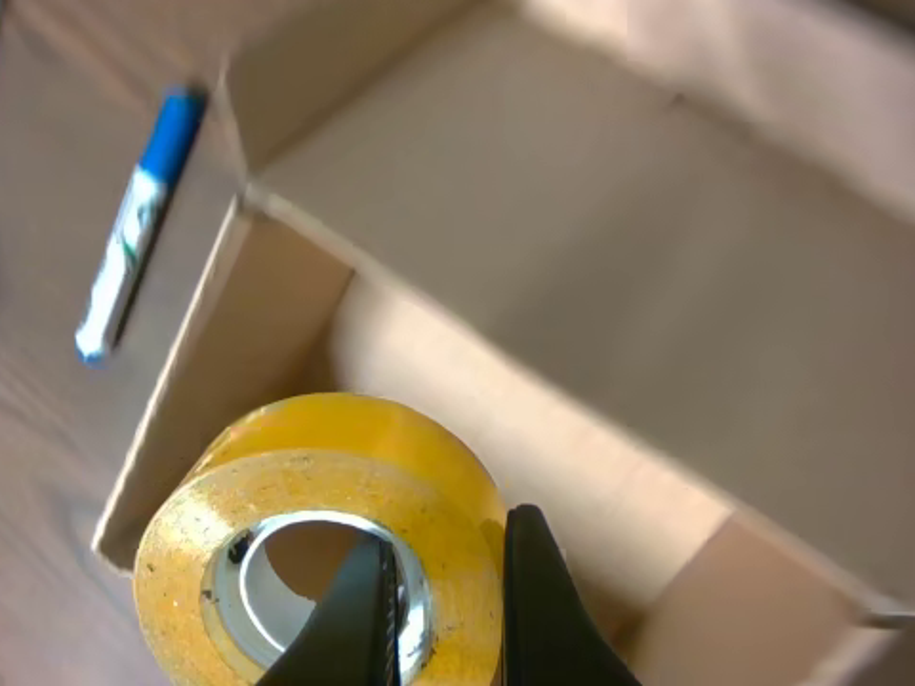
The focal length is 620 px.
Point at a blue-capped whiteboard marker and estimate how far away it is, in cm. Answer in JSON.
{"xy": [153, 180], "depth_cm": 28.3}
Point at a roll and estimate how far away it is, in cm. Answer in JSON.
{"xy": [336, 458], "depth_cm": 7.9}
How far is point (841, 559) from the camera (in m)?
0.140
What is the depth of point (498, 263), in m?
0.168
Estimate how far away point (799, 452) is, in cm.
15.3
